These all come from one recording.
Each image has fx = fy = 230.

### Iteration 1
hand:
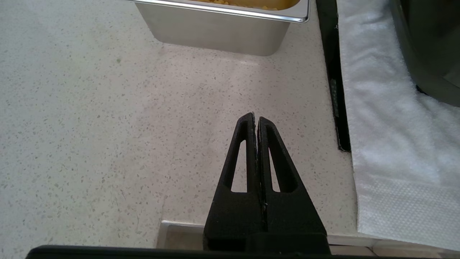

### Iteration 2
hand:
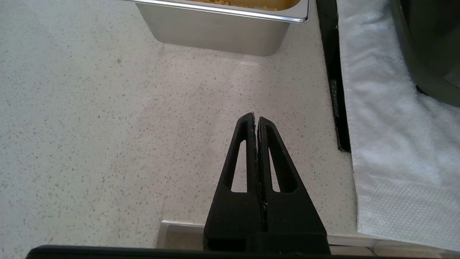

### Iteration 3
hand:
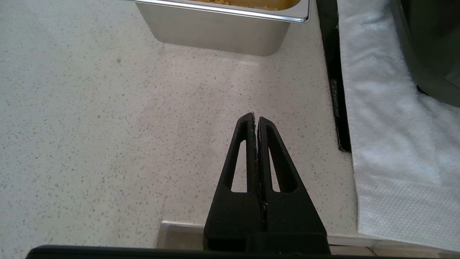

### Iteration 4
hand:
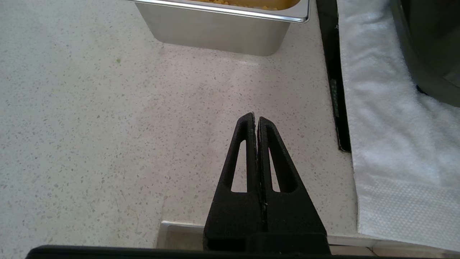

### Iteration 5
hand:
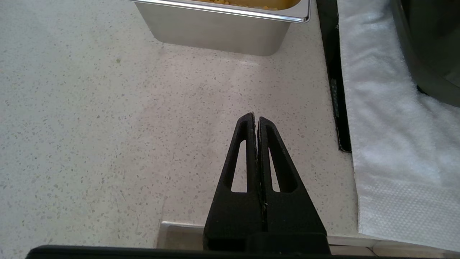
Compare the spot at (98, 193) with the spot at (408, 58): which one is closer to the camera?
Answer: the spot at (98, 193)
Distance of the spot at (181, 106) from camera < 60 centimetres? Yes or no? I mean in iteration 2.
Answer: yes
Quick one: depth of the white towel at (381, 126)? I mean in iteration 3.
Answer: approximately 31.5 centimetres
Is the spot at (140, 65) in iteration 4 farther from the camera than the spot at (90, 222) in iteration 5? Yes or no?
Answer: yes
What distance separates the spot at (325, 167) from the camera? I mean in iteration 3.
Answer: approximately 29.9 centimetres
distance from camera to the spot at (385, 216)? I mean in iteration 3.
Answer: approximately 27.1 centimetres
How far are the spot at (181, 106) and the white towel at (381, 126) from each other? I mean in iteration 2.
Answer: approximately 28.1 centimetres
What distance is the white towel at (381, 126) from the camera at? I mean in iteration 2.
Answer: approximately 31.6 centimetres
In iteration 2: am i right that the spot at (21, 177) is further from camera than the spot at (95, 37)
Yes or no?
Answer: no
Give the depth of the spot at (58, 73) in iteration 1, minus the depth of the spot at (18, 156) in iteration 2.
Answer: 6.2 centimetres
